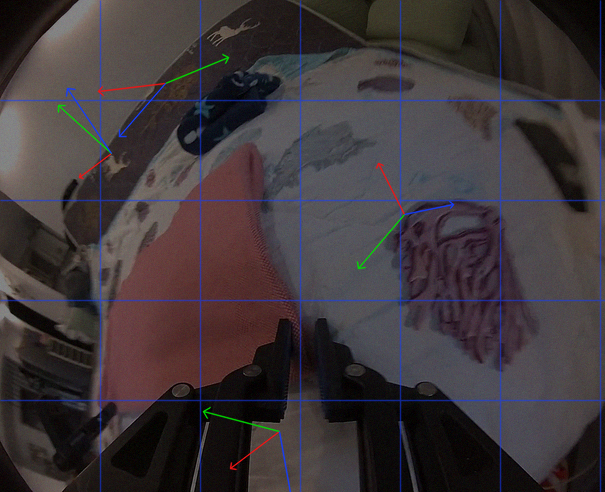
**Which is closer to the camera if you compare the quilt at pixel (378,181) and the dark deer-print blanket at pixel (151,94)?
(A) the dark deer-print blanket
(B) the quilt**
(B) the quilt

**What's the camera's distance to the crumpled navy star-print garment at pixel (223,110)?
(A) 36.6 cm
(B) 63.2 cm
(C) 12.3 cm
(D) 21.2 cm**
(A) 36.6 cm

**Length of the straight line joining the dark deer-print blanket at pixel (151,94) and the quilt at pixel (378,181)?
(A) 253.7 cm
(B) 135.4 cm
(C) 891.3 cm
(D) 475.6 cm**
(B) 135.4 cm

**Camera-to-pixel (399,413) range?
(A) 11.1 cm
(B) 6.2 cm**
(B) 6.2 cm

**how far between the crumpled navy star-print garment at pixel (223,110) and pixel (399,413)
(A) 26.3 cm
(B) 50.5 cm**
(B) 50.5 cm

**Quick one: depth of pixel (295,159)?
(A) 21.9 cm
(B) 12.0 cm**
(A) 21.9 cm

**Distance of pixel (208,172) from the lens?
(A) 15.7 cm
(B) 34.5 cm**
(B) 34.5 cm

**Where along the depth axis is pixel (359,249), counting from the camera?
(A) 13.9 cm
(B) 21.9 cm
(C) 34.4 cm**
(A) 13.9 cm

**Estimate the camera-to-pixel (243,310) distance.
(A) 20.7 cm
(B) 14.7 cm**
(B) 14.7 cm

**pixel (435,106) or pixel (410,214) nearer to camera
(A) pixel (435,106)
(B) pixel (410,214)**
(B) pixel (410,214)

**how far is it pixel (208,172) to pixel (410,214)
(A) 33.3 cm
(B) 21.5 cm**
(A) 33.3 cm

